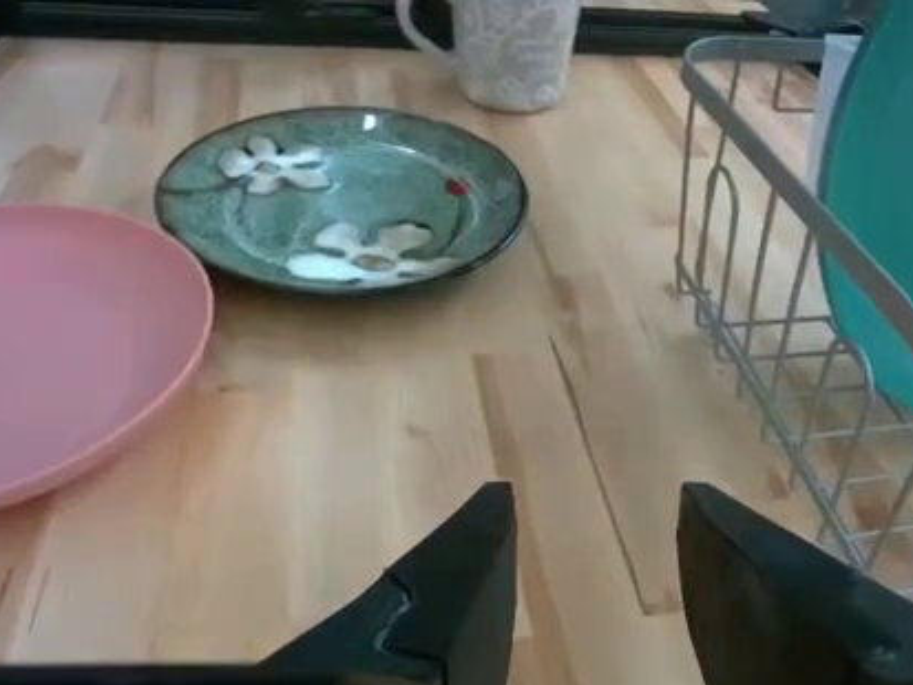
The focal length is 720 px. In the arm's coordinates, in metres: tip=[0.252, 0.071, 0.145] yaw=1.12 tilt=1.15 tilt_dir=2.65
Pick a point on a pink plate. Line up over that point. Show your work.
Pink plate: at (34, 308)
Spot straight below the gripper: below the image
Error right in the image ≈ -0.253 m
Error up in the image ≈ 0.213 m
Image right, in the arm's axes = (cos(yaw), sin(yaw)) = (cos(1.12), sin(1.12)) = (0.436, 0.900)
Image up, in the arm's axes = (-sin(yaw), cos(yaw)) = (-0.900, 0.436)
Move = error right * image right + error up * image up = -0.253 * (0.436, 0.900) + 0.213 * (-0.900, 0.436) = (-0.302, -0.135) m
New position = tip + move = (0.252, 0.071) + (-0.302, -0.135) = (-0.050, -0.064) m
Distance to move = sqrt((-0.302)^2 + (-0.135)^2) = 0.331 m
Lined up already (within 0.02 m)? 0.331 >= 0.02, so no
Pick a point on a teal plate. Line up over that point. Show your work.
Teal plate: at (328, 199)
Spot straight below the gripper: below the image
Error right in the image ≈ -0.137 m
Error up in the image ≈ 0.335 m
Image right, in the arm's axes = (cos(yaw), sin(yaw)) = (cos(1.12), sin(1.12)) = (0.436, 0.900)
Image up, in the arm's axes = (-sin(yaw), cos(yaw)) = (-0.900, 0.436)
Move = error right * image right + error up * image up = -0.137 * (0.436, 0.900) + 0.335 * (-0.900, 0.436) = (-0.361, 0.023) m
New position = tip + move = (0.252, 0.071) + (-0.361, 0.023) = (-0.109, 0.094) m
Distance to move = sqrt((-0.361)^2 + 0.023^2) = 0.362 m
Lined up already (within 0.02 m)? 0.362 >= 0.02, so no
